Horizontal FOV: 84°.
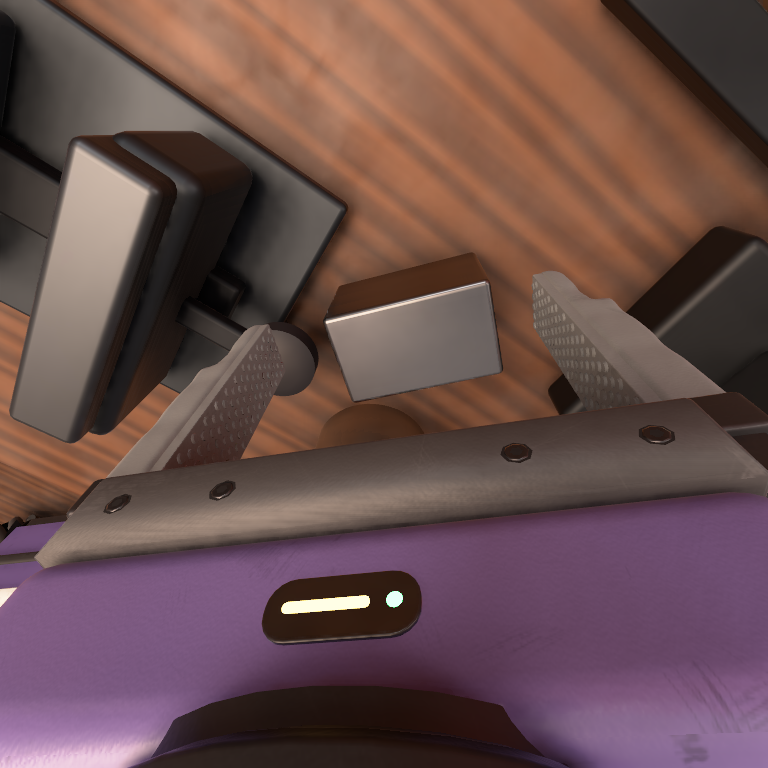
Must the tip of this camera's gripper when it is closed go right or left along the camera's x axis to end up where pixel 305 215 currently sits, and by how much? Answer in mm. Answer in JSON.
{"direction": "left", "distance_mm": 52}

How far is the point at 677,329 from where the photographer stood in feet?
0.791

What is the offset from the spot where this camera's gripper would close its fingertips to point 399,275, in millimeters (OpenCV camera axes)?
(3, -41, 76)

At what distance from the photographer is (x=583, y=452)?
0.065 metres

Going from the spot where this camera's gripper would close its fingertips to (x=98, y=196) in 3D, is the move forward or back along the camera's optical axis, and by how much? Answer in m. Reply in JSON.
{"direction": "back", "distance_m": 0.025}

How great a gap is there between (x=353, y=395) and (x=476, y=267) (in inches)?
3.92

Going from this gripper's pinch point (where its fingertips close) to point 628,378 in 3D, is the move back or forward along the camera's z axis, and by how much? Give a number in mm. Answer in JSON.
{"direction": "back", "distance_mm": 87}

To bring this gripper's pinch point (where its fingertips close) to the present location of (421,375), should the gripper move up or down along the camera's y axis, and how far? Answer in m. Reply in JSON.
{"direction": "down", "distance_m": 0.020}

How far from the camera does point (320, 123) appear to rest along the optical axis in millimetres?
234

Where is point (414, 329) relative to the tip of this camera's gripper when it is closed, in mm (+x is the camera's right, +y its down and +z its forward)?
(9, -4, 44)

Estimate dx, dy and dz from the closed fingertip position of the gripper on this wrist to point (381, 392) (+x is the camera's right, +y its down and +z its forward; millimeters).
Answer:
(-8, 30, 65)

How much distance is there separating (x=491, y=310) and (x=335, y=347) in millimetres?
85

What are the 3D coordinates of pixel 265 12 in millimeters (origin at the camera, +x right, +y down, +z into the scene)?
(-58, -183, 211)

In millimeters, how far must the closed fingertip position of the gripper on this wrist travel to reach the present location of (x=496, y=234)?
116

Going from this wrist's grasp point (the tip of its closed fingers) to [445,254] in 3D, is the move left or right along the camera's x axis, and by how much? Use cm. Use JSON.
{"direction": "right", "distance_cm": 3.1}

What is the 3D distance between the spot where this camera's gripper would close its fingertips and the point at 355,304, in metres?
0.058

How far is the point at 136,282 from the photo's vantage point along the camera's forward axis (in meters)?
0.181

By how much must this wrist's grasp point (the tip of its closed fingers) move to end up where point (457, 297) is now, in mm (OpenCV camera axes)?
(31, -19, 34)

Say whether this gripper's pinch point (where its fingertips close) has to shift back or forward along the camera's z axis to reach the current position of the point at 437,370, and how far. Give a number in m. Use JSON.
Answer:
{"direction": "forward", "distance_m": 0.056}

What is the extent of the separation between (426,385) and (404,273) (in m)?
0.071
